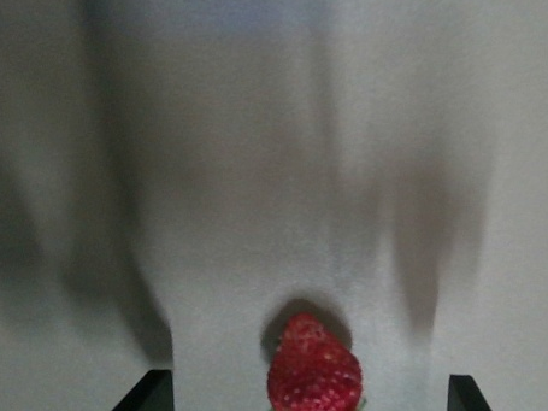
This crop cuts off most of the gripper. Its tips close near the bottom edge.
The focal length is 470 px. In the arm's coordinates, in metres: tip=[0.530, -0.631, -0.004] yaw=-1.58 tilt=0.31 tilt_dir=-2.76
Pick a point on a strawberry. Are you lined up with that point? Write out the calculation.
Strawberry: at (314, 376)
Where the gripper would land: (311, 396)
Gap right in the image ≈ 0.001 m
Gap up in the image ≈ 0.028 m
Image right, in the arm's axes = (cos(yaw), sin(yaw)) = (cos(-1.58), sin(-1.58)) = (-0.009, -1.000)
Image up, in the arm's axes = (-sin(yaw), cos(yaw)) = (1.000, -0.009)
Move = gap right × image right + gap up × image up = 0.001 × (-0.009, -1.000) + 0.028 × (1.000, -0.009) = (0.028, -0.001) m
New position = tip + move = (0.530, -0.631) + (0.028, -0.001) = (0.558, -0.632) m
Distance to move = √(0.028² + (-0.001)²) = 0.028 m
Lined up (within 0.02 m)? 0.028 ≥ 0.02, so no
